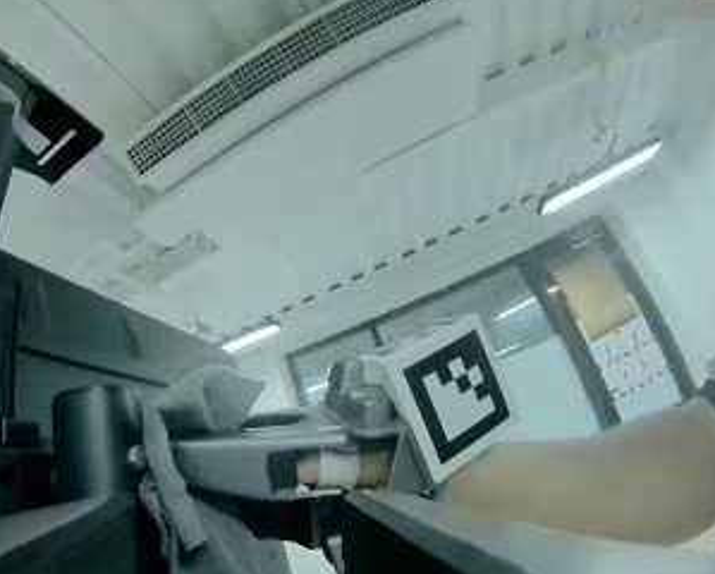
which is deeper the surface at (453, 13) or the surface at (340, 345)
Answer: surface at (340, 345)
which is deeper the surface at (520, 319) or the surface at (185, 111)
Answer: surface at (520, 319)
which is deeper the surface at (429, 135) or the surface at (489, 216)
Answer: surface at (489, 216)
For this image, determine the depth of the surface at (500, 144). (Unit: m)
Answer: 2.59
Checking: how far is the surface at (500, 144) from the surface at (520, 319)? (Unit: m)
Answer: 1.79
